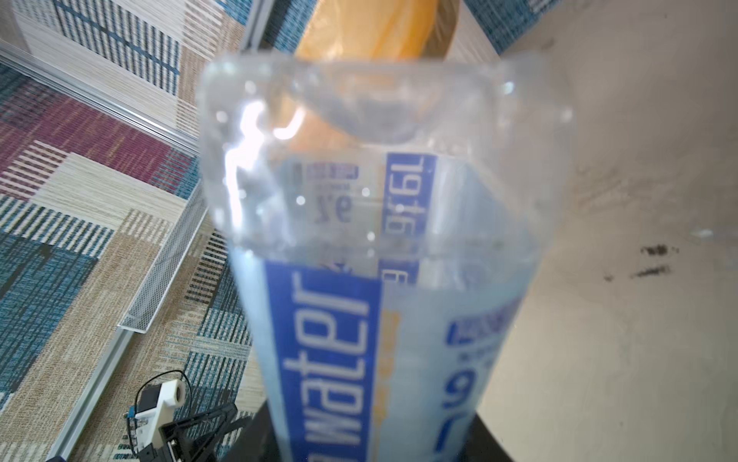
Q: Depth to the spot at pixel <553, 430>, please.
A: 0.232 m
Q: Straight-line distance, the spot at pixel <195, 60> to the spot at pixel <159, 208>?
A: 0.376 m
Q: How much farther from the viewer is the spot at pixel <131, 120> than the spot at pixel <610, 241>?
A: 0.474 m
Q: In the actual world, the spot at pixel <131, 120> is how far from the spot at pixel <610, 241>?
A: 1.045 m
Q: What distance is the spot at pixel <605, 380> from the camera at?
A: 0.217 m
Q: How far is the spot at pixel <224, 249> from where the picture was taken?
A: 0.777 m
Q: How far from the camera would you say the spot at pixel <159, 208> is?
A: 0.712 m
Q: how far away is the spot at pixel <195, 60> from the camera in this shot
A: 0.580 m
